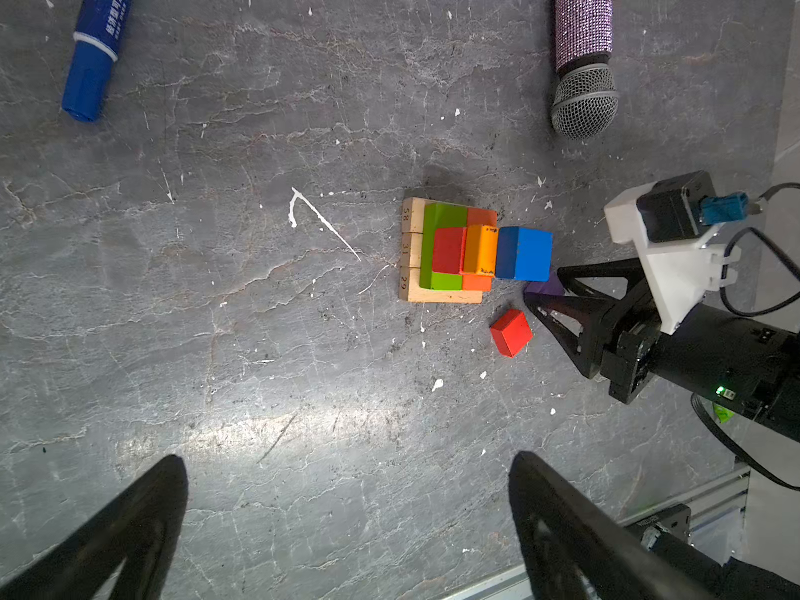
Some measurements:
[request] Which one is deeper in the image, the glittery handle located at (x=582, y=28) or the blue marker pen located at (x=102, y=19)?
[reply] The glittery handle
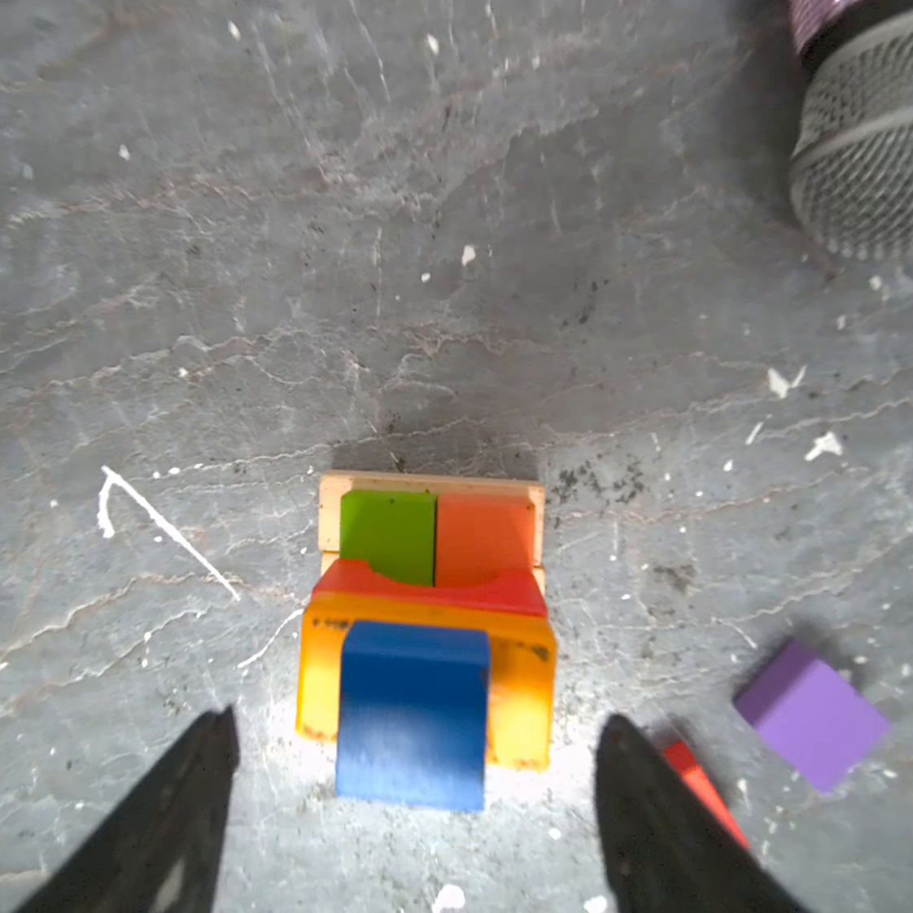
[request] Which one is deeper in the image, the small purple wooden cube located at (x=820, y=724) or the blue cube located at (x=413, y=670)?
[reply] The small purple wooden cube
